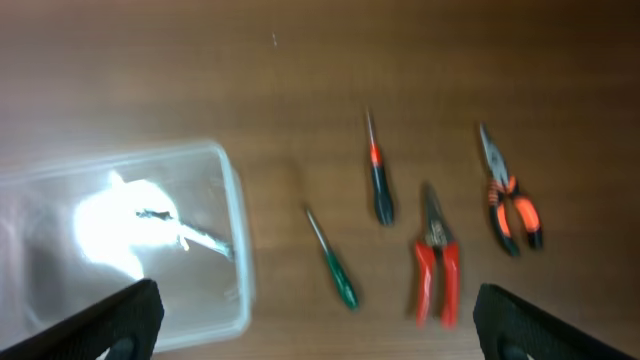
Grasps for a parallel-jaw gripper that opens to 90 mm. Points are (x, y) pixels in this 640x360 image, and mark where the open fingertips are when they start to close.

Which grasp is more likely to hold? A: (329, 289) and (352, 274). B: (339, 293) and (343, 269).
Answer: A

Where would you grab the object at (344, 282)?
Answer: [[326, 287], [356, 274]]

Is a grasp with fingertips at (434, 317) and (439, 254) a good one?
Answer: No

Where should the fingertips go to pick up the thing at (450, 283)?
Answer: [[410, 273], [463, 275]]

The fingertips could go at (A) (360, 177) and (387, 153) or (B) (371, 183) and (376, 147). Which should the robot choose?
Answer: A

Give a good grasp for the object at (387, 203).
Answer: [[363, 185], [394, 182]]

